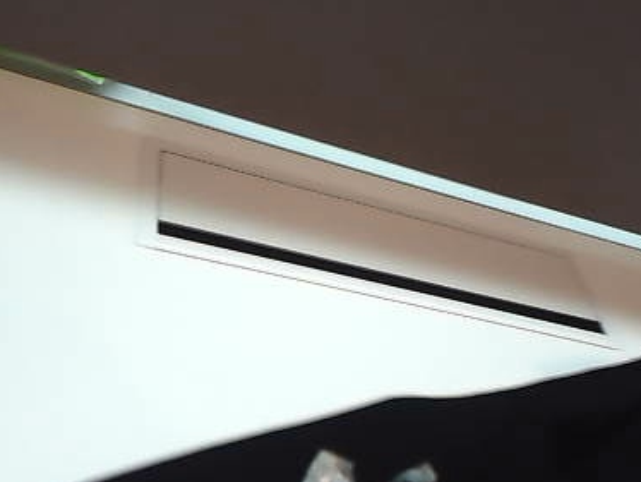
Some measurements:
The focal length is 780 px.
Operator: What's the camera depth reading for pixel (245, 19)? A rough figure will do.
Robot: 57 cm
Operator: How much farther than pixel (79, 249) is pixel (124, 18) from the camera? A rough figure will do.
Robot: 9 cm
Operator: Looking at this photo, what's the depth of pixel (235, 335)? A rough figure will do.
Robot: 47 cm
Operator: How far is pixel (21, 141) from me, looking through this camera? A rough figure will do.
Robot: 52 cm
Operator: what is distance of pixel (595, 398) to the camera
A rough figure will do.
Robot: 49 cm
